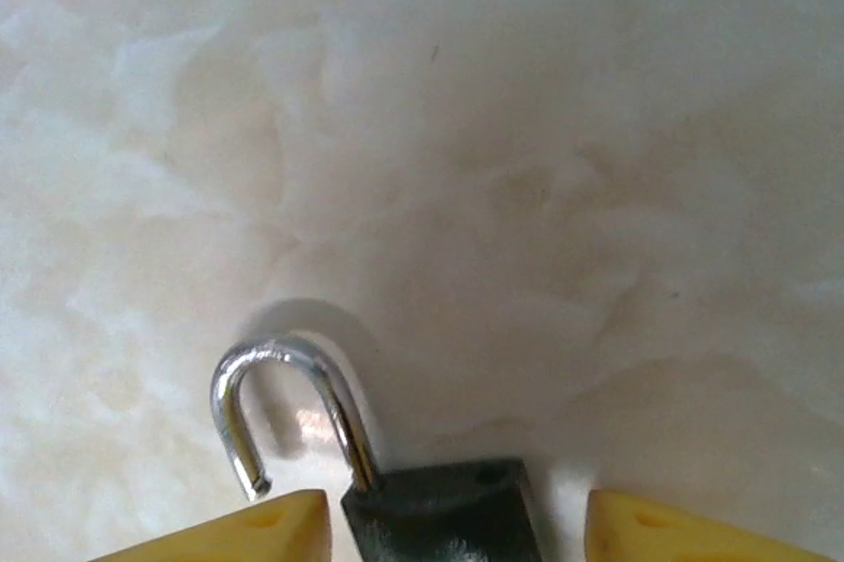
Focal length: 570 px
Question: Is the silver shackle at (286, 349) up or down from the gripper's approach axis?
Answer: Up

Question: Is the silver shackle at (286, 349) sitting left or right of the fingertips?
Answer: Left

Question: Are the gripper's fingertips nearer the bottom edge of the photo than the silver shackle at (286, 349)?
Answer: Yes

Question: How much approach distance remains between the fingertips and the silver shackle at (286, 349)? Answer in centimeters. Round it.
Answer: 2 centimeters

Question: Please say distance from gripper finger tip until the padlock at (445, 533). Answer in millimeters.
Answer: 3 millimeters

